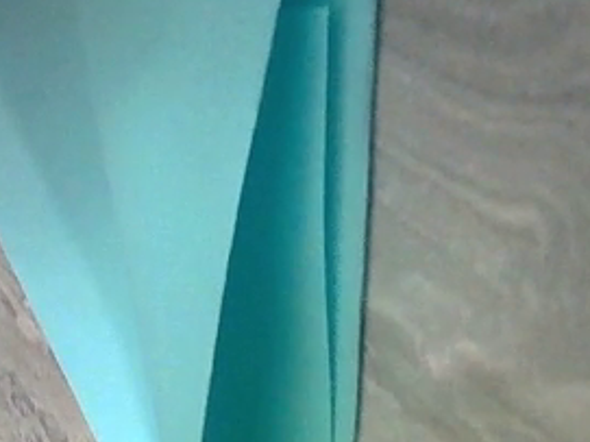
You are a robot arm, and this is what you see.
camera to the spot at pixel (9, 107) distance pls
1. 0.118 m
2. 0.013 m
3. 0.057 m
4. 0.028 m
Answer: 1.
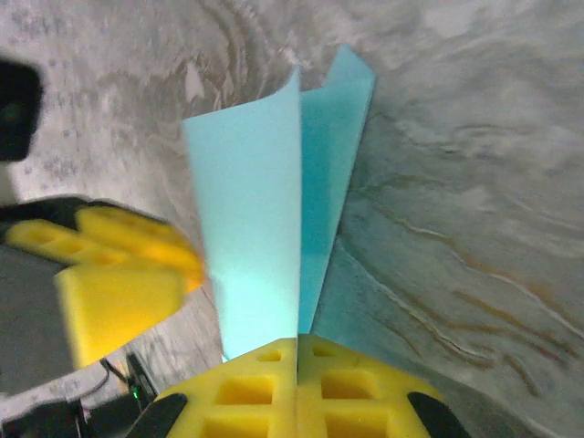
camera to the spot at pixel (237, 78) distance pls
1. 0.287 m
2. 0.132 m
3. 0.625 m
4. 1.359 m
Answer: 2.
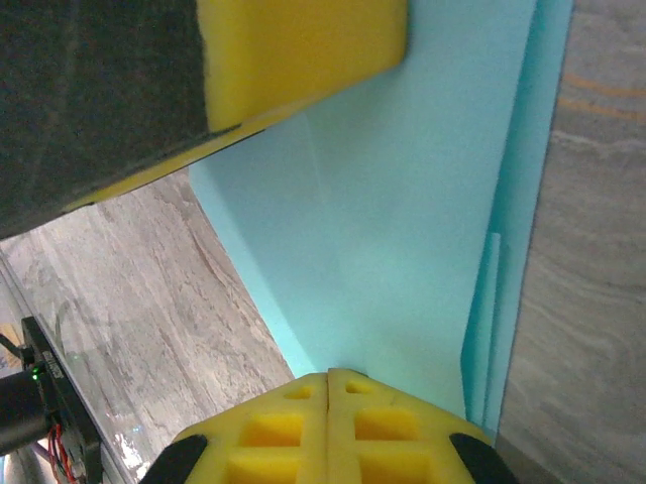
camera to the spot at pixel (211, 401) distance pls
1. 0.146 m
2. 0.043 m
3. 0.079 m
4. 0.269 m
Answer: 1.
